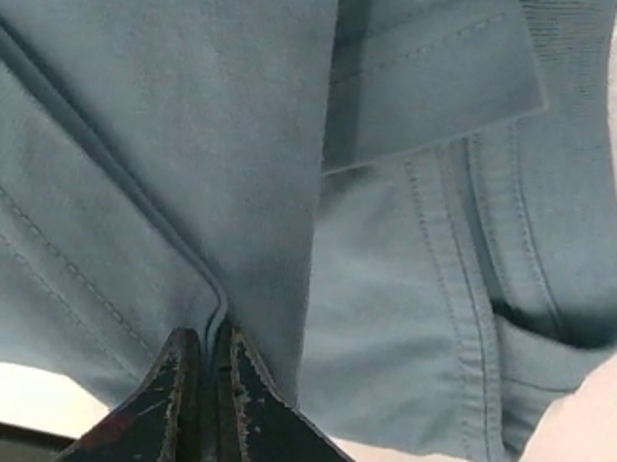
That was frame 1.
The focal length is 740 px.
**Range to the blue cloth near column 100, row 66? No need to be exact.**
It's roughly 6 in from the lens.

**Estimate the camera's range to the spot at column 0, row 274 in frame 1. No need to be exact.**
It's roughly 7 in from the lens.

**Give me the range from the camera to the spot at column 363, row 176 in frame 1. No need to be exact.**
7 in or so.

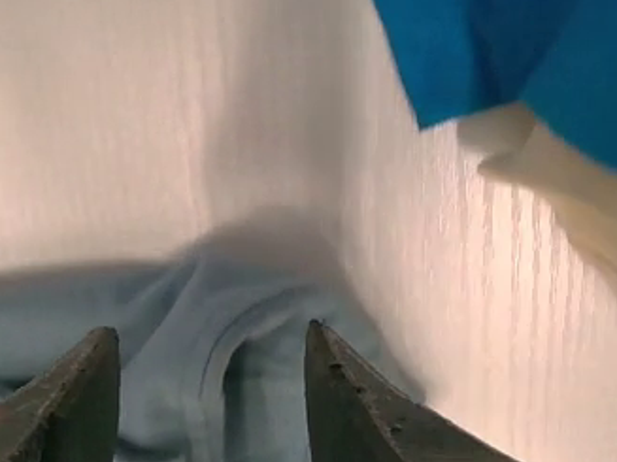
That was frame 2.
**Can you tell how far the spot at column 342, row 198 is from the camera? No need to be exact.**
Roughly 7 in from the viewpoint.

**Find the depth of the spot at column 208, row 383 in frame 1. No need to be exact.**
It's roughly 4 in from the lens.

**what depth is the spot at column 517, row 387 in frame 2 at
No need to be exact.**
The spot at column 517, row 387 in frame 2 sits about 8 in away.

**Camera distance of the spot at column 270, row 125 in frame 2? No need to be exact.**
7 in.

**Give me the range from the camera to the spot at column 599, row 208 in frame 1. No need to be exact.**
Looks like 7 in.

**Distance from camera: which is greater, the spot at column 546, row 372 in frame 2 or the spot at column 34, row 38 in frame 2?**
That's the spot at column 546, row 372 in frame 2.

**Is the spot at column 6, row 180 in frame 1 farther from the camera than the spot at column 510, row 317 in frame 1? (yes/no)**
no

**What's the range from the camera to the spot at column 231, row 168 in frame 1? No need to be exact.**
Estimated at 6 in.

